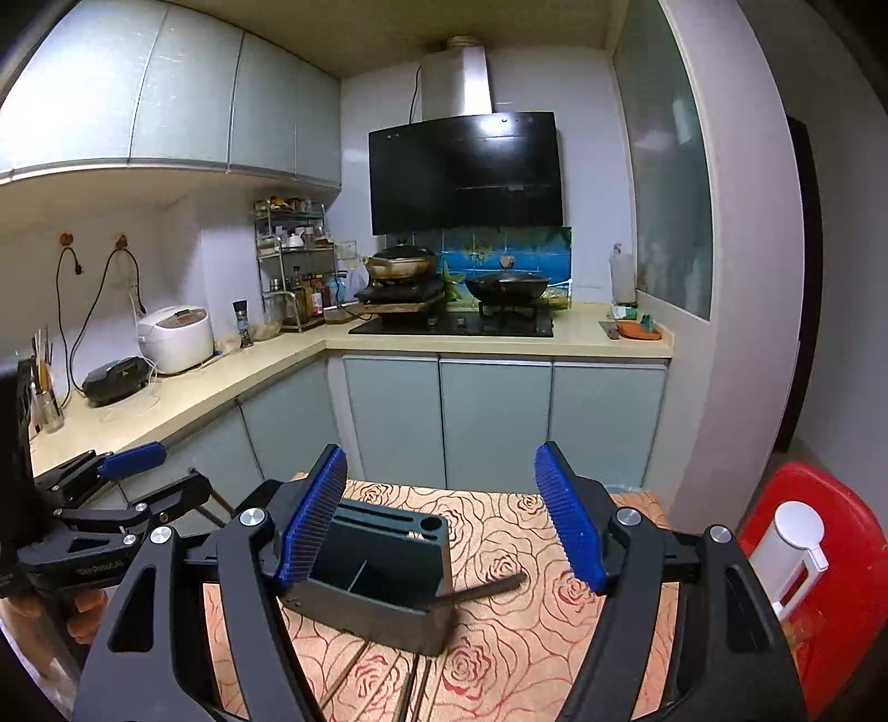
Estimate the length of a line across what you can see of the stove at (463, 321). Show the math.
Actual span: about 75.7 cm
Opposite edges: (367, 321), (552, 321)
Apparent span = 552 - 367 = 185 px
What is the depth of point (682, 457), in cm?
74.5
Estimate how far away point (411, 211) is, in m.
1.406
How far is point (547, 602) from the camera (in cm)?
32.0
